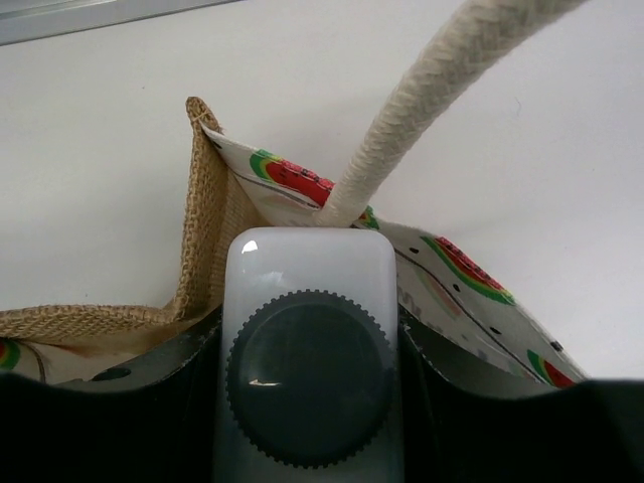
The depth at pixel (66, 168) is 27.8cm.
The picture puts the white bottle near (307, 270) at a depth of 10.2cm.
Between the white bottle near (307, 270) and pixel (387, 64), the distance is 26.4cm.
The camera sees pixel (387, 64) at a depth of 31.2cm.
Along the camera's viewing axis, pixel (551, 129) is 30.3cm out.
Pixel (620, 202) appears at a camera distance of 29.0cm.
Measured from the camera, pixel (394, 180) is 28.7cm away.
The distance from the camera to pixel (46, 303) comes out to 25.4cm.
